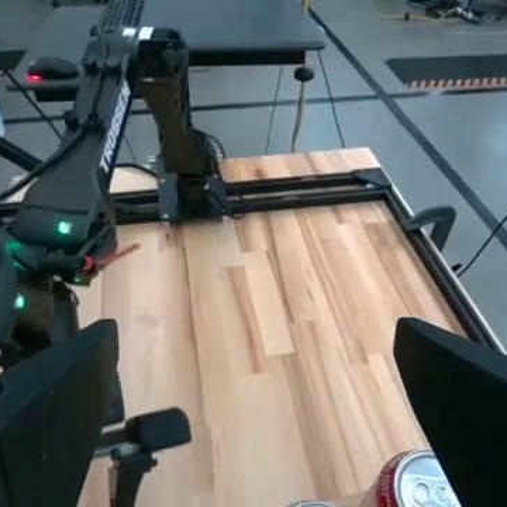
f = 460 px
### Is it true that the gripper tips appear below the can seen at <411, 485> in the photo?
No.

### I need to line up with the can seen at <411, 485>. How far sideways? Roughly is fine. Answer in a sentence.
For the fingers to line up with the can seen at <411, 485>, the hand should shift 10 cm right.

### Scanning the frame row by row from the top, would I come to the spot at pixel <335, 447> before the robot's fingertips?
No.

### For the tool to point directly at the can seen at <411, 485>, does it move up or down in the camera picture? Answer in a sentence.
The gripper, to aim squarely at the can seen at <411, 485>, must move in the image down.

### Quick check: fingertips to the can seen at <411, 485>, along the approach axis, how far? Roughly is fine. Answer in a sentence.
The fingertips would draw even with the can seen at <411, 485> after a forward move of 10 cm.

